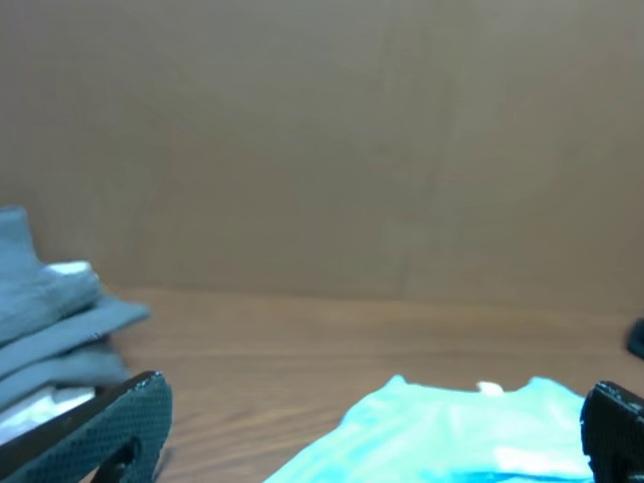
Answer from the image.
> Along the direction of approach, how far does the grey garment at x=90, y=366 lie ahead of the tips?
19.9 cm.
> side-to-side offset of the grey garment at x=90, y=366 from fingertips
Left 23.5 cm.
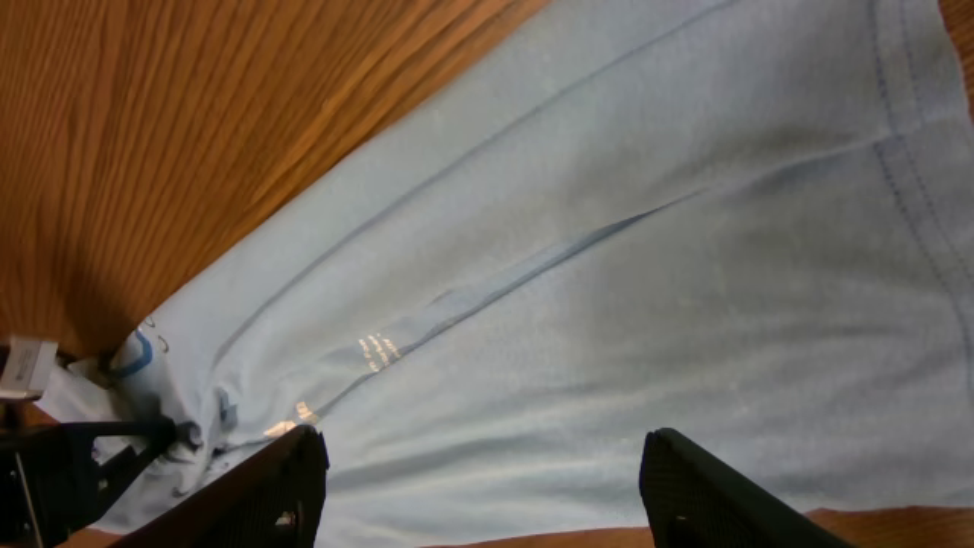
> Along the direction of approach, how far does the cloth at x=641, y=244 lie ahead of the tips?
11.2 cm.
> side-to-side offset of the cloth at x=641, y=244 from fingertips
Right 6.3 cm.
